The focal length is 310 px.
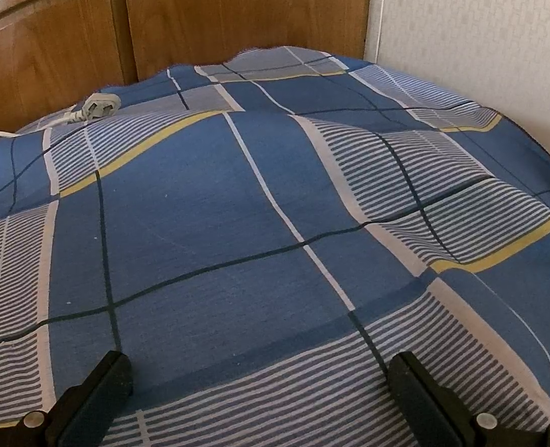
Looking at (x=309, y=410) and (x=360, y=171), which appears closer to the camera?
(x=309, y=410)

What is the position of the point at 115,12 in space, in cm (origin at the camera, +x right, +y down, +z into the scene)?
(-18.6, -26.6, 27.8)

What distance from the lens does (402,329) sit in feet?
0.37

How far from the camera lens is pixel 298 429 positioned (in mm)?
84

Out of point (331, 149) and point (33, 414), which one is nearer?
point (33, 414)

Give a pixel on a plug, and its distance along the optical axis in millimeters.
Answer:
(98,107), 238 millimeters

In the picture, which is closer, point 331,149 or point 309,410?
point 309,410

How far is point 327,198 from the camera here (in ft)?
0.56

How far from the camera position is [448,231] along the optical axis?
0.15m

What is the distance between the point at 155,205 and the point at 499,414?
186mm

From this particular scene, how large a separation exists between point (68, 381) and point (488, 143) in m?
0.37

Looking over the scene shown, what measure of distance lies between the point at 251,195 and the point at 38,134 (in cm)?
19.2

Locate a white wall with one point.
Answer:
[493, 36]

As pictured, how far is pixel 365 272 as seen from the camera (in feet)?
0.44

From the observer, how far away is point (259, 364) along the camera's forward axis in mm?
102

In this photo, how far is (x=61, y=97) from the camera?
1.005 feet

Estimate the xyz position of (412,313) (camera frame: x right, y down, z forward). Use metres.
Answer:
(0.058, 0.036, 0.116)

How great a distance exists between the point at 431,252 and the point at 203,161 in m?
0.13

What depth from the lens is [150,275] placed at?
130 mm
